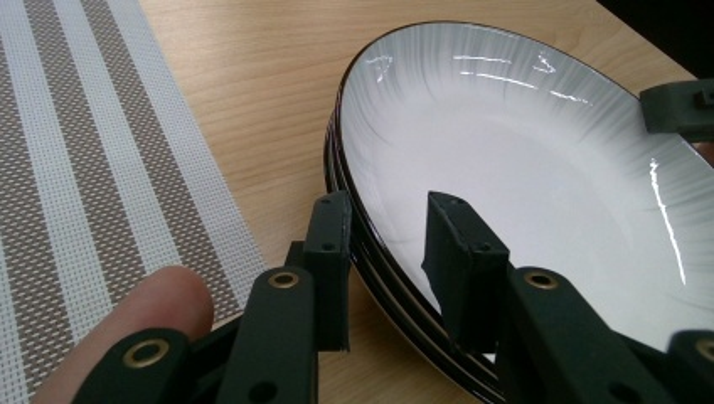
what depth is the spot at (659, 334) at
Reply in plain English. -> The spot at (659, 334) lies at roughly 144 mm from the camera.
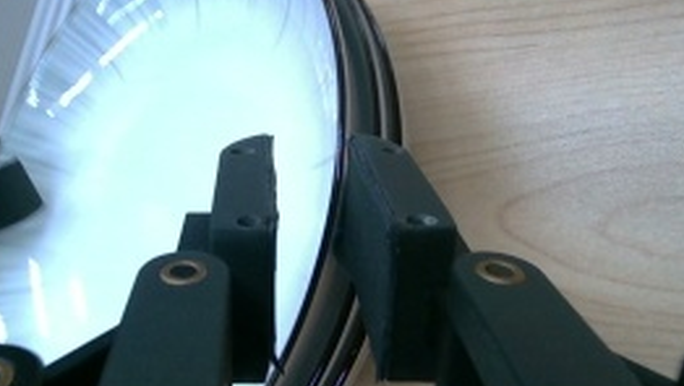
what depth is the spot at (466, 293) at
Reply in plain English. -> The spot at (466, 293) lies at roughly 68 mm from the camera.
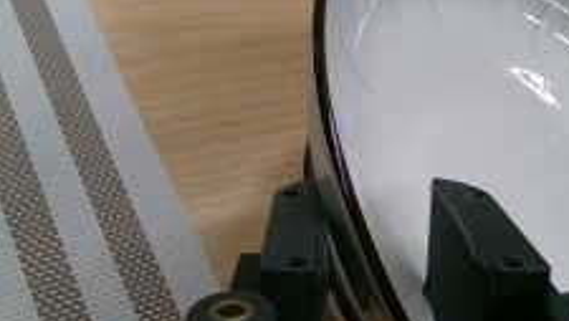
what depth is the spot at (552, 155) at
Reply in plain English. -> The spot at (552, 155) lies at roughly 180 mm from the camera.
